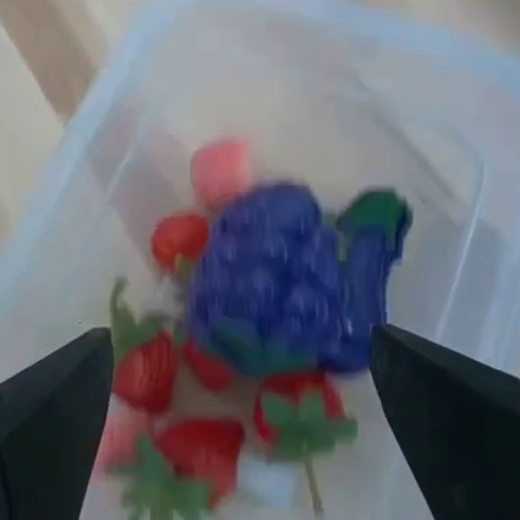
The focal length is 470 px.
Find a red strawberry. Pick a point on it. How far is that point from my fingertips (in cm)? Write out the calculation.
Where the fingertips would meet: pixel (243, 342), depth ≈ 10.9 cm
Red strawberry: pixel (198, 442), depth ≈ 16.3 cm
Ahead = object depth − fingertip depth = 16.3 − 10.9 = 5.4 cm
Right of the fingertips ≈ -1.0 cm
Down from the fingertips ≈ 4.4 cm
Straight-line distance = √(ahead² + right² + down²) = √(5.4² + (-1.0)² + 4.4²) = 7.0 cm
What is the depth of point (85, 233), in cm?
21.5
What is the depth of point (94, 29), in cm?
24.4
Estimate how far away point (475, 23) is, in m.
0.225
